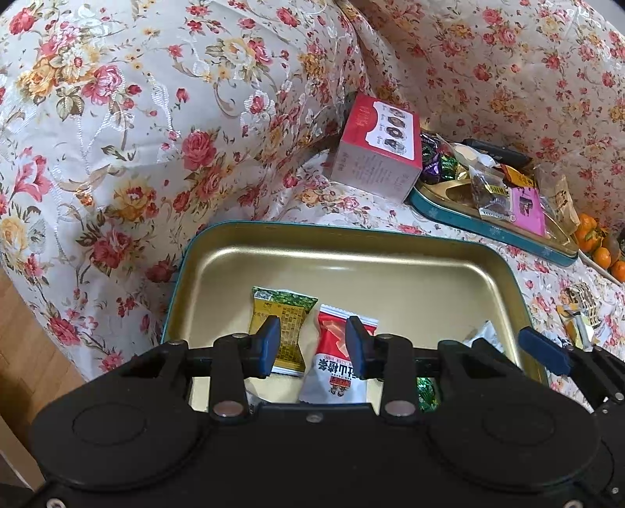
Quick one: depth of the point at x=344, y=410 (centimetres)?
around 6.1 cm
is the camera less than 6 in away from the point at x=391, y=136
no
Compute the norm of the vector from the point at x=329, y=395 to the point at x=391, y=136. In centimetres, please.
around 29.3 cm
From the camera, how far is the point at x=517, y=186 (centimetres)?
around 34.0 cm
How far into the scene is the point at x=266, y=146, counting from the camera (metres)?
around 0.234 m
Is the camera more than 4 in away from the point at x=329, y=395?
yes
